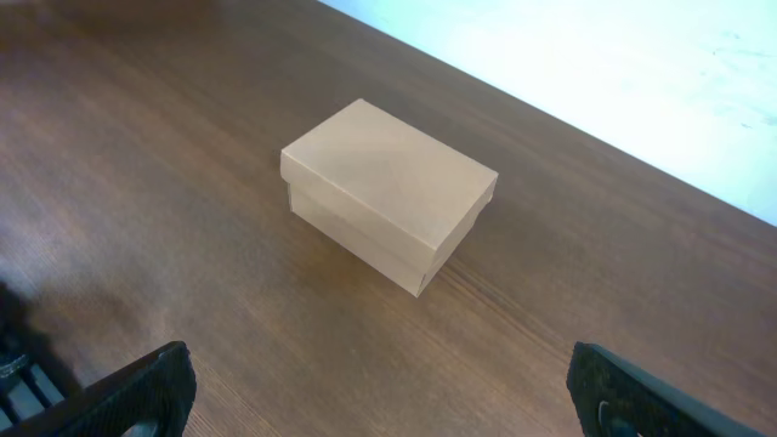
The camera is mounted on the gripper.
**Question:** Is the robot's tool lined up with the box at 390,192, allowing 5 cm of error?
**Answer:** no

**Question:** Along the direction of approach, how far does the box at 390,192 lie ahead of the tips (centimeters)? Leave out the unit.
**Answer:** 30.2

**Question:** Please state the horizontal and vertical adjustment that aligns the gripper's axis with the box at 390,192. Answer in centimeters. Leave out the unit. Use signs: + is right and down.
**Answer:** (0.3, 7.2)

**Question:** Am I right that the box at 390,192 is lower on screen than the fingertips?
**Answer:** no

